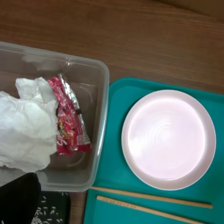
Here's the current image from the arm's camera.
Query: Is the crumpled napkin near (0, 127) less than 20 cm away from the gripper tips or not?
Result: Nope.
